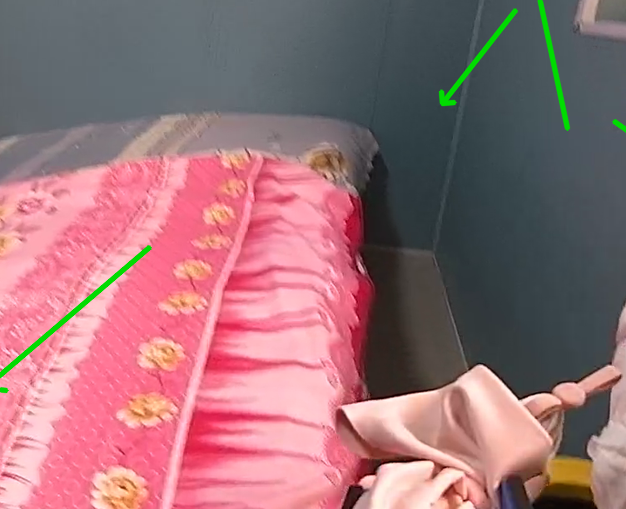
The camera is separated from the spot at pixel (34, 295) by 24.2 inches.
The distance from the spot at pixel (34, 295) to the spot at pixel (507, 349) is 34.3 inches.
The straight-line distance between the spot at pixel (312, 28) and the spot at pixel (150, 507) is 59.7 inches.
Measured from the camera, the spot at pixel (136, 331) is 21.8 inches away.
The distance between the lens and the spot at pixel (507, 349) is 38.8 inches.
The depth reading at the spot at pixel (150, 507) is 13.7 inches.
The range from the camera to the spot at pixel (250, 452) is 15.7 inches.
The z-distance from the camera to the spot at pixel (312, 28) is 61.1 inches.
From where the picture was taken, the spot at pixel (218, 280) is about 25.4 inches away.
